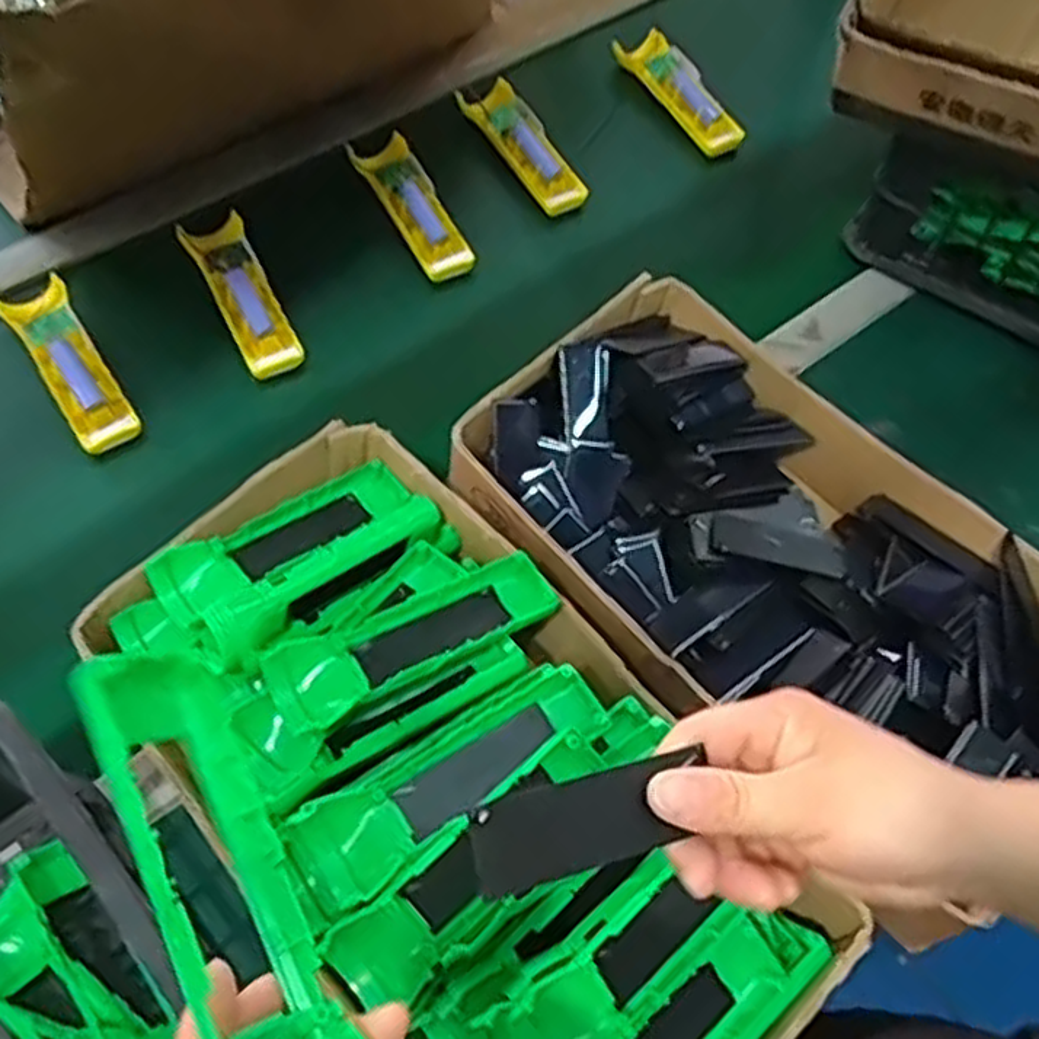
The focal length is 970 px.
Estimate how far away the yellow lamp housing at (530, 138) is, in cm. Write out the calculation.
Opposite edges: (460, 92), (561, 215)
Actual size ≈ 14.8 cm
Apparent size = √((561 - 460)² + (215 - 92)²) = 159 px
Depth = focal length × actual size / apparent size = 970 × 14.8 / 159 = 90.3 cm
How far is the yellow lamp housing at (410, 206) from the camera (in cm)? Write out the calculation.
Opposite edges: (351, 145), (439, 283)
Actual size ≈ 14.2 cm
Apparent size = √((439 - 351)² + (283 - 145)²) = 164 px
Depth = focal length × actual size / apparent size = 970 × 14.2 / 164 = 84.0 cm
